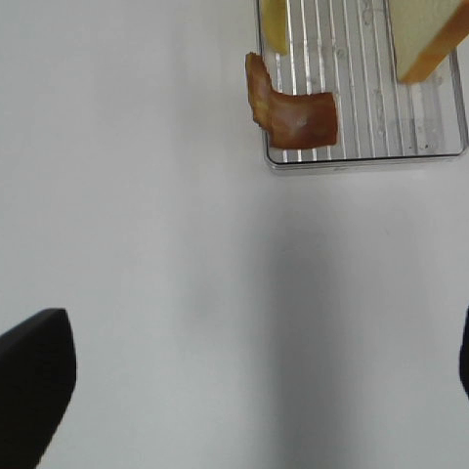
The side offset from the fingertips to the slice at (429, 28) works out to 10.7 cm right.
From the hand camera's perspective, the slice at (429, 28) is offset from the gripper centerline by 7.2 cm up.
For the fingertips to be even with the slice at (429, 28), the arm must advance 23.2 cm.
